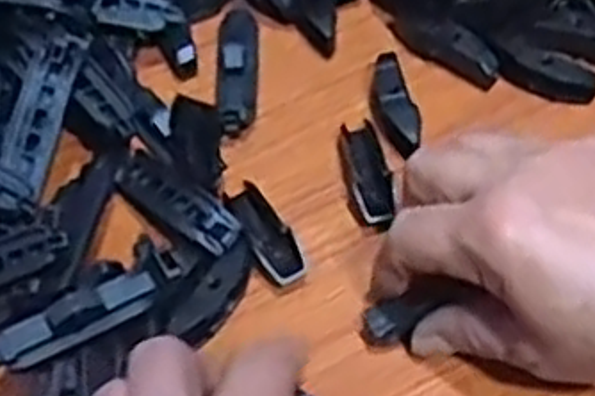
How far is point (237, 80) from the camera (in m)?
0.467
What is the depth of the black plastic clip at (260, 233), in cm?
43.3
